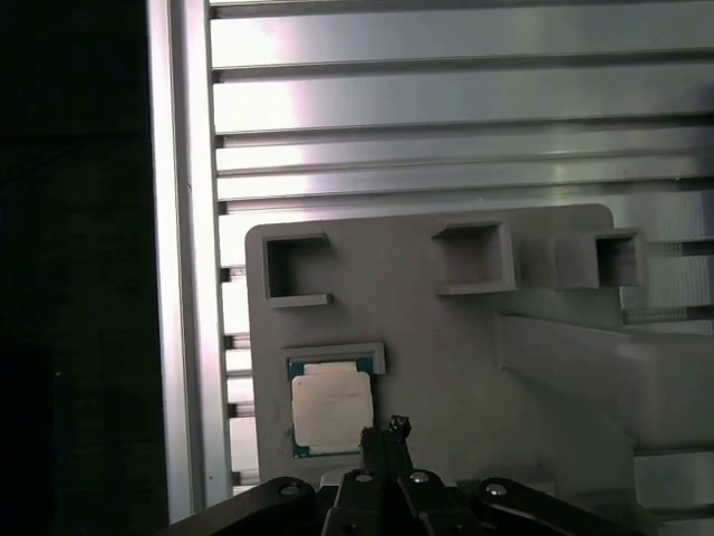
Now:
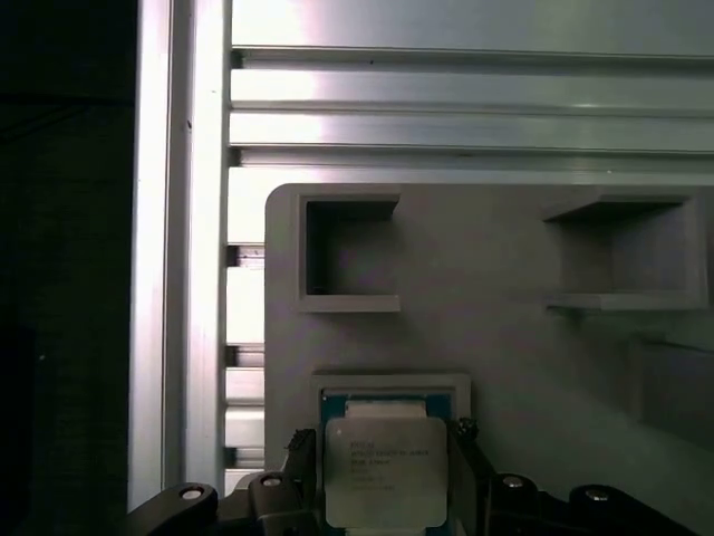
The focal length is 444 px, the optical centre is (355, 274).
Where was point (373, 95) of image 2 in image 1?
[312, 159]
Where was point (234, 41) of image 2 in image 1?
[217, 130]
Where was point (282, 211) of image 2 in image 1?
[256, 243]
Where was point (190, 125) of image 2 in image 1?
[190, 186]
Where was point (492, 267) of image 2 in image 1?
[398, 271]
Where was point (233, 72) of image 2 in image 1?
[217, 150]
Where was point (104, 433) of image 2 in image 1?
[120, 440]
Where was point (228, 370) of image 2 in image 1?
[227, 352]
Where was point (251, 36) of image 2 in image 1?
[228, 123]
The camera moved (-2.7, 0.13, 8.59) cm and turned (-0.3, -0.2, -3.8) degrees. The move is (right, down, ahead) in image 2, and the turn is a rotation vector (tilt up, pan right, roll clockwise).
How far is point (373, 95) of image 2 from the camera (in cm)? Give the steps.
Match in image 1: (312, 159)
Lens distortion: small
Without the rotation = (312, 159) rotated by (0.3, 0.2, 3.8) degrees = (321, 154)
Shift in y = 154 - 95 = 59 px
Pixels from centre = 154 - 274 = -120 px
Depth = (focal length * move down - pixels from centre * move ahead) / shift = (444 * 0.13 - (-120) * 8.59) / 59 = (57.72 - (-1030.8)) / 59 = 1088.52 / 59 = 18.4 cm
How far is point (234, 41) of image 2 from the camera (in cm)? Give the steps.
Match in image 1: (217, 130)
Lens distortion: small
Without the rotation = (217, 130) rotated by (0.3, 0.2, 3.8) degrees = (228, 119)
Shift in y = 119 - 41 = 78 px
Pixels from centre = 119 - 274 = -155 px
Depth = (focal length * move down - pixels from centre * move ahead) / shift = (444 * 0.13 - (-155) * 8.59) / 78 = (57.72 - (-1331.45)) / 78 = 1389.17 / 78 = 17.8 cm
